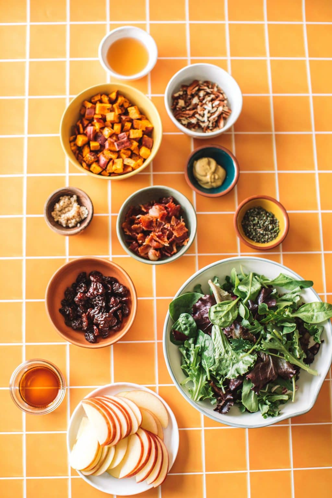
[INFO] distance from camera to the sliced apple @ (163,467): 861 mm
[INFO] Euclidean distance the yellow ceramic bowl @ (133,99) to the small teal bowl @ (220,160): 158 mm
[INFO] true distance the white ceramic dish @ (105,477) to the wooden bowl @ (67,280): 289 mm
[INFO] the yellow ceramic bowl @ (133,99) distance from lens: 899 mm
[INFO] depth to the surface at (9,224): 915 mm
[INFO] the wooden bowl @ (67,280) camera distance: 884 mm
[INFO] the small teal bowl @ (220,160) depth: 911 mm
